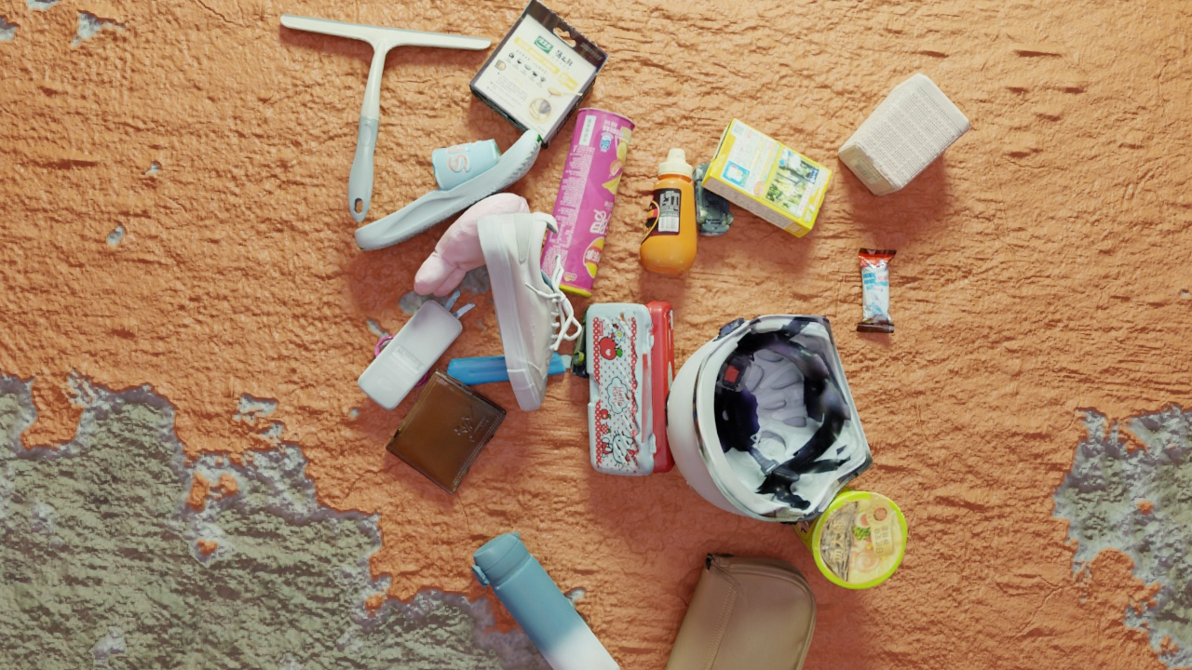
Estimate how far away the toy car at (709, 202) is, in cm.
102.7
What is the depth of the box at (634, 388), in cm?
100.5
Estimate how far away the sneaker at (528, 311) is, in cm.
94.5
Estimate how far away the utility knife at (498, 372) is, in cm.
102.7
